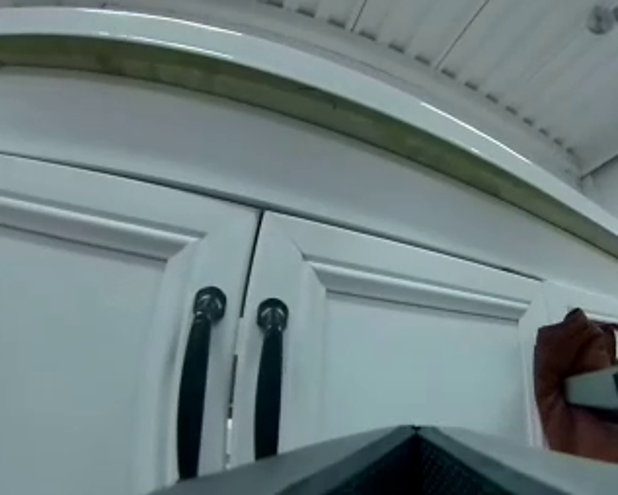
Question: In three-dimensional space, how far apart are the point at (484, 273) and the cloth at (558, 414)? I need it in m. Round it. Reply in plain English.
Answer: They're about 0.15 meters apart.

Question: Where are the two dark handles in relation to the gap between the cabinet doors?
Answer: They are on the doors, one on each side of the gap.

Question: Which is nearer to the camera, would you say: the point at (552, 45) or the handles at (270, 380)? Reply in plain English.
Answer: the handles at (270, 380)

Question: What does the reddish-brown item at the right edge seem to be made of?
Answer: It seems to be made of fabric.

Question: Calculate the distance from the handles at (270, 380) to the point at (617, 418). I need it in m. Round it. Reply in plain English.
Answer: I get 0.25 meters.

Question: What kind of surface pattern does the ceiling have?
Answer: Parallel ridges or grooves

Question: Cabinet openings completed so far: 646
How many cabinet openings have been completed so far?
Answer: 646 openings

